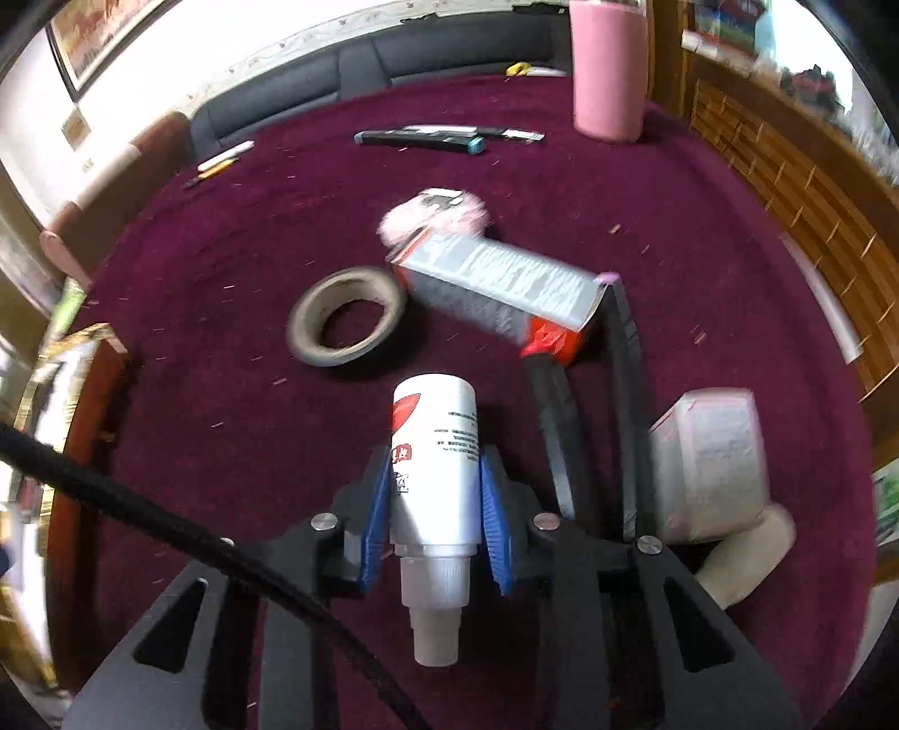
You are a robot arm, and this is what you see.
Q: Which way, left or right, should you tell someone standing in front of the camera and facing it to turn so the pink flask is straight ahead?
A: Left.
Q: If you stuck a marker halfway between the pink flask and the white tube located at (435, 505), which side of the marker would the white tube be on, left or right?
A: Left.
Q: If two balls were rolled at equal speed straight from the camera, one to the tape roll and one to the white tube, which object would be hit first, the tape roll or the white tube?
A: The white tube.
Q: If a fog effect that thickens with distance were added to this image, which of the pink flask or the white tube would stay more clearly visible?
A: The white tube.
